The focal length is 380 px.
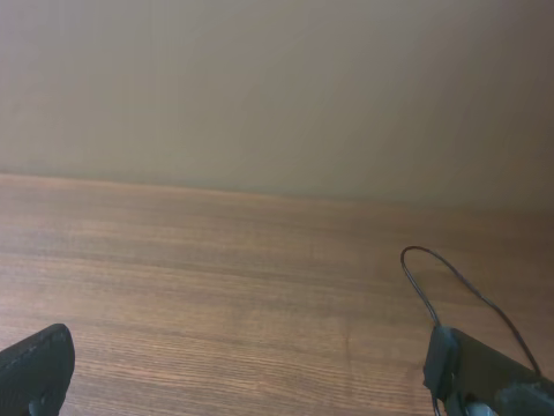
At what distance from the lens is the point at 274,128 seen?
61.2 centimetres

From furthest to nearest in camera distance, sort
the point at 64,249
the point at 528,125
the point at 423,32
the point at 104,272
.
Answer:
1. the point at 528,125
2. the point at 423,32
3. the point at 64,249
4. the point at 104,272

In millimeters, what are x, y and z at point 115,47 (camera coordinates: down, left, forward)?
(-248, 250, 563)

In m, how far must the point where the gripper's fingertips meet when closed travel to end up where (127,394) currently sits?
0.242

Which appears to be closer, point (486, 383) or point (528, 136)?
point (486, 383)

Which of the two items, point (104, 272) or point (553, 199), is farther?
point (553, 199)

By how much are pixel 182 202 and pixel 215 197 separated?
0.183 feet

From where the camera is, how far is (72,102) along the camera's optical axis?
1.966 feet

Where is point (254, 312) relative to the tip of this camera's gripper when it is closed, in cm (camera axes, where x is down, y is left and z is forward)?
(7.1, 1.8, 28.2)

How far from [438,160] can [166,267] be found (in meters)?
0.463

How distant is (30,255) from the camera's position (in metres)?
0.429

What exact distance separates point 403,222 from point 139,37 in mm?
494

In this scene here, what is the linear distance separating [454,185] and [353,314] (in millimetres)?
370

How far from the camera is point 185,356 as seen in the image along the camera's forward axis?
319 mm

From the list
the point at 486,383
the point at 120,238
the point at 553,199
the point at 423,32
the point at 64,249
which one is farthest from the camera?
the point at 553,199

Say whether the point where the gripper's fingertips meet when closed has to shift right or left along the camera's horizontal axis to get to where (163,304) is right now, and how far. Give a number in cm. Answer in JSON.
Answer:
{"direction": "left", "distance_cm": 11.1}

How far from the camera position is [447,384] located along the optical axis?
9.0 cm

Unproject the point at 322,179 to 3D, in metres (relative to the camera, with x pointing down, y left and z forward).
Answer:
(-0.048, -0.077, 0.648)

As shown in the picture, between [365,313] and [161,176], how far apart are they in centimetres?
42.7

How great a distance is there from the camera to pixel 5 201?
21.61 inches

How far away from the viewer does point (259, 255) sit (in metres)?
0.470

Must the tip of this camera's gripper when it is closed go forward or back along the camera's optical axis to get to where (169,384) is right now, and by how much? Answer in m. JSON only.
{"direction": "forward", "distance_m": 0.198}

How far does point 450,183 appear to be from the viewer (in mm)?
643

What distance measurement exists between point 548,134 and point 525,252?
0.207m

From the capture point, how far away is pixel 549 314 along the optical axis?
1.354 ft

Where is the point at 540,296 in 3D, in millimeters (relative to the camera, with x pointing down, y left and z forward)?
(101, -300, 442)
